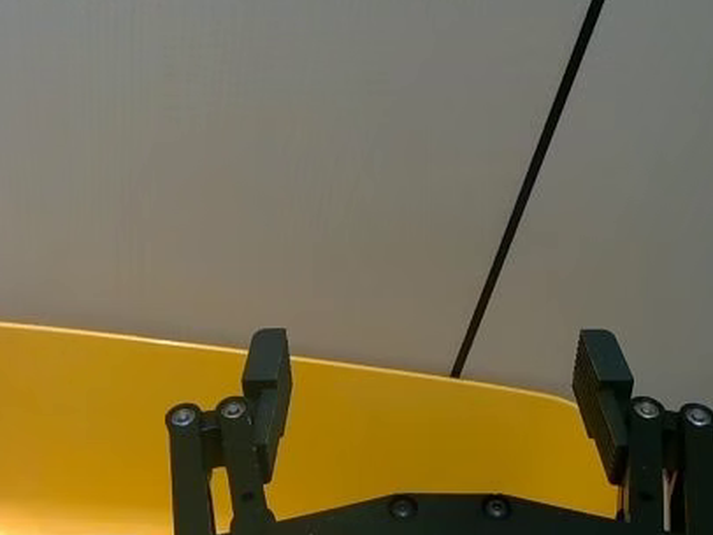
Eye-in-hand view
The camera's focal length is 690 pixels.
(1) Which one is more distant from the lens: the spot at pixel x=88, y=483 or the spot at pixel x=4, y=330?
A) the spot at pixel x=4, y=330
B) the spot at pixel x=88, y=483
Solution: B
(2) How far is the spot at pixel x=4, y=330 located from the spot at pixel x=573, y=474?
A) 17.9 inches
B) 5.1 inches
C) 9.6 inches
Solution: C
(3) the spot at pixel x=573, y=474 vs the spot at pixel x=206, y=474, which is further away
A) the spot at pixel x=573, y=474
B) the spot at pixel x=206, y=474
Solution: A
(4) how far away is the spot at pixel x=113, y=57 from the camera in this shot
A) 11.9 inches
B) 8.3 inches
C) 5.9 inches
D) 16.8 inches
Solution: B
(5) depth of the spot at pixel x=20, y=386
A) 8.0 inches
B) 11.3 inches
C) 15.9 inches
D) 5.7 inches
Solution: B
